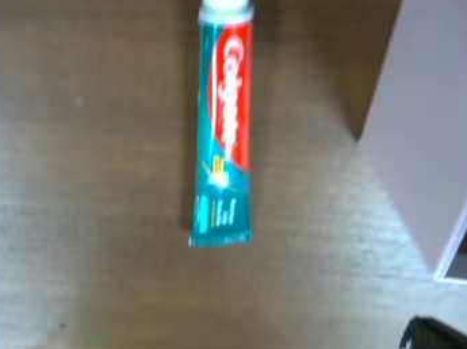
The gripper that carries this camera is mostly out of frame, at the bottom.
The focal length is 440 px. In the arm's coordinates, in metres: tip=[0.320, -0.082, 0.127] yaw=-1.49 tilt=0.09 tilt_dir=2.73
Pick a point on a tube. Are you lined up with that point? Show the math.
Tube: at (222, 114)
Spot straight below the gripper: (210, 128)
Error right in the image ≈ 0.005 m
Error up in the image ≈ 0.008 m
Image right, in the arm's axes = (cos(yaw), sin(yaw)) = (cos(-1.49), sin(-1.49)) = (0.081, -0.997)
Image up, in the arm's axes = (-sin(yaw), cos(yaw)) = (0.997, 0.081)
Move = error right × image right + error up × image up = 0.005 × (0.081, -0.997) + 0.008 × (0.997, 0.081) = (0.008, -0.004) m
New position = tip + move = (0.320, -0.082) + (0.008, -0.004) = (0.328, -0.086) m
Distance to move = √(0.008² + (-0.004)²) = 0.009 m
Lined up (within 0.02 m)? 0.009 < 0.02, so yes
